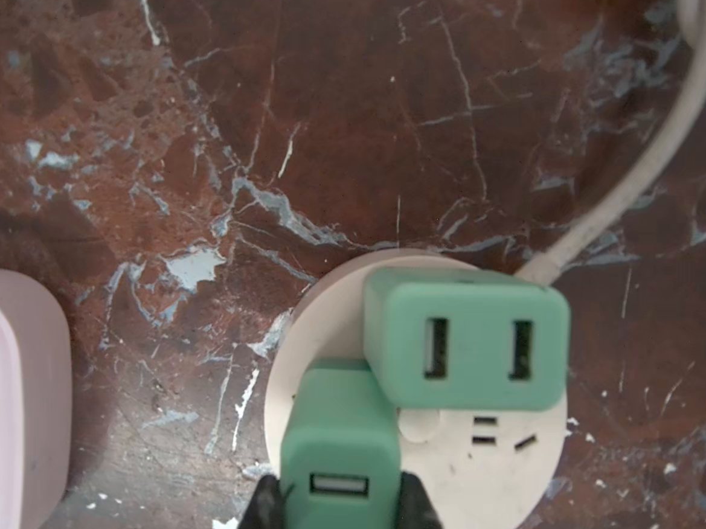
If you listed the objects in the order a Hebrew reader scans a line, which comes last, the round beige socket at (x=482, y=458) or the plug at (x=342, y=445)?
[A] the plug
[B] the round beige socket
A
If the arm swaps the places of the plug at (x=342, y=445) and the round beige socket at (x=482, y=458), which way does the round beige socket at (x=482, y=458) travel in the image, left or right?
[A] right
[B] left
B
